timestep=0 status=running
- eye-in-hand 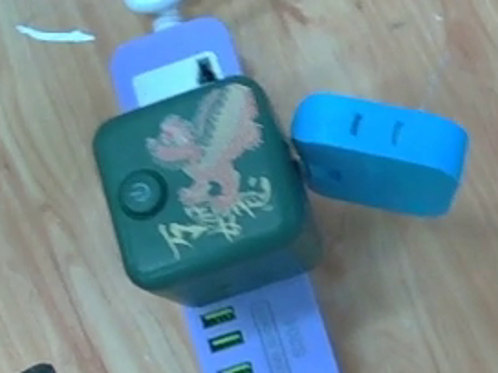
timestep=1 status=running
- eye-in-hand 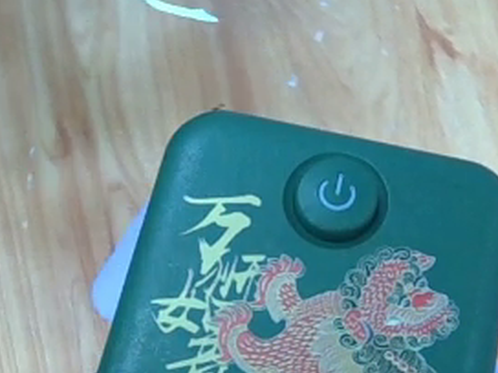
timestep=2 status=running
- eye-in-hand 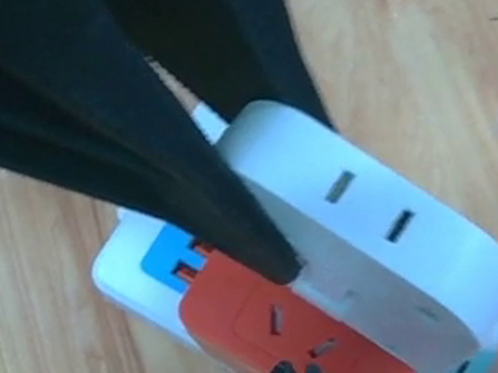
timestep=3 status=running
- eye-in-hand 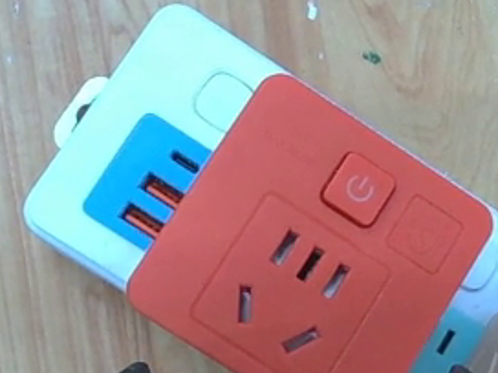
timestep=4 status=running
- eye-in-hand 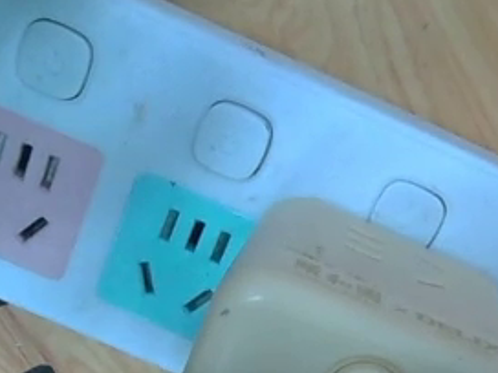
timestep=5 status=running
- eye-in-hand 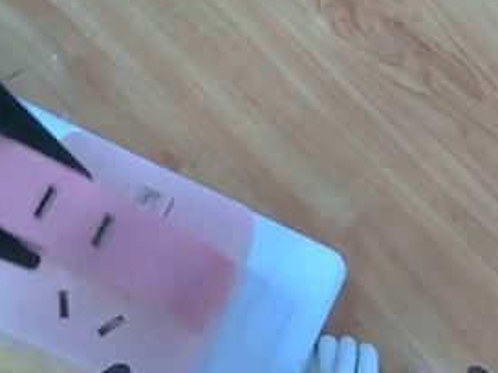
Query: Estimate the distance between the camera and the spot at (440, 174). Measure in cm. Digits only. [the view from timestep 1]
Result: 11.9
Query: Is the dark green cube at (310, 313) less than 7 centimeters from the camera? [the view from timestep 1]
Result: nope
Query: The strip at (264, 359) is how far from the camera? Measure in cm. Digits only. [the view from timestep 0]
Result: 28.7
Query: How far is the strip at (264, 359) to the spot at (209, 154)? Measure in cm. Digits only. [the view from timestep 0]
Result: 8.8
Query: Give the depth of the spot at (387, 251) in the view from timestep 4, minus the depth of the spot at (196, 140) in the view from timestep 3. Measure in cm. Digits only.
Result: -7.3
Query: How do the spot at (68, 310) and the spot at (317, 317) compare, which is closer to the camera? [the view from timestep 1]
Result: spot at (317, 317)
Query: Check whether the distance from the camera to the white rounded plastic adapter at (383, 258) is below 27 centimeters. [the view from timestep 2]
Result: yep
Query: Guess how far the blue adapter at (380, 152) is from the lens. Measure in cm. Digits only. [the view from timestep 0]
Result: 23.7
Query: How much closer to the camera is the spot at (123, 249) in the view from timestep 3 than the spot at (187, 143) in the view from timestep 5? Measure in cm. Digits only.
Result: 10.4
